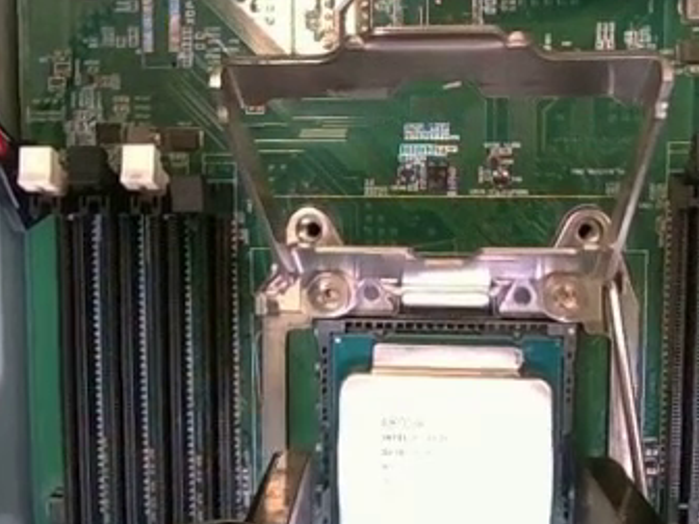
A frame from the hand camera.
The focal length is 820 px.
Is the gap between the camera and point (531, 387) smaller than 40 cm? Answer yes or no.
yes
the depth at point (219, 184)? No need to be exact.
It's 17 cm away.
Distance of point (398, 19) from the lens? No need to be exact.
Approximately 16 cm.
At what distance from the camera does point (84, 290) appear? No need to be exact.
The depth is 17 cm.
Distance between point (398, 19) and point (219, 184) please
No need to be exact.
Approximately 5 cm.
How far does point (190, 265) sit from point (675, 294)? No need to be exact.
The distance is about 10 cm.
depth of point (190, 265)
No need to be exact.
Depth: 17 cm.
